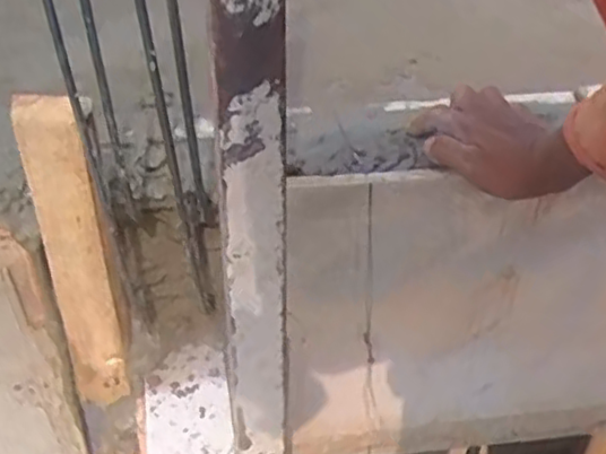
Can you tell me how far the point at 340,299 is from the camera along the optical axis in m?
0.74

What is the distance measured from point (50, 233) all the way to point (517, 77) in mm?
863

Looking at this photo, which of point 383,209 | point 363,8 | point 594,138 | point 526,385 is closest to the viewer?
point 594,138

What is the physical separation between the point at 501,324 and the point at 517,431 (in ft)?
0.63

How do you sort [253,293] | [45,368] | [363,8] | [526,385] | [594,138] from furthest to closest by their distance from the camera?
[363,8], [526,385], [45,368], [594,138], [253,293]

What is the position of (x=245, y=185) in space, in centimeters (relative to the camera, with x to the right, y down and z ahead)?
(-3.4, -2.4, 46.0)

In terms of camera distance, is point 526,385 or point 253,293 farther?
point 526,385

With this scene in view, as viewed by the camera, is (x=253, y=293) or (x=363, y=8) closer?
(x=253, y=293)

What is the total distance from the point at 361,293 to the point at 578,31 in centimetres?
79.1

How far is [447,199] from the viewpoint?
676 millimetres

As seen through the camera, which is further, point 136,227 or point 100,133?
point 136,227

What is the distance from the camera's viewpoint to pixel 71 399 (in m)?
0.77

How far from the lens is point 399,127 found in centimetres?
74.3

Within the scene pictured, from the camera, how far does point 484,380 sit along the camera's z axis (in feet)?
2.78

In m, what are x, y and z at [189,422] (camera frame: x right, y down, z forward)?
(-0.098, 0.169, 0.671)

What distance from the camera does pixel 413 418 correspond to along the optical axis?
2.857 ft

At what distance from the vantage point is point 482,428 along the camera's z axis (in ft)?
2.96

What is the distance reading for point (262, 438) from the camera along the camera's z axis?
60.7 cm

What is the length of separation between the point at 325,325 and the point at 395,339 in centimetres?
7.3

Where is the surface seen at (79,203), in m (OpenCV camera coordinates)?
(-0.177, -0.018, 0.616)

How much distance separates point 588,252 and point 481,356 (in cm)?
15.7

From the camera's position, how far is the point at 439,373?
82.8 cm

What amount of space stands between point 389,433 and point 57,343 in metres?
0.38
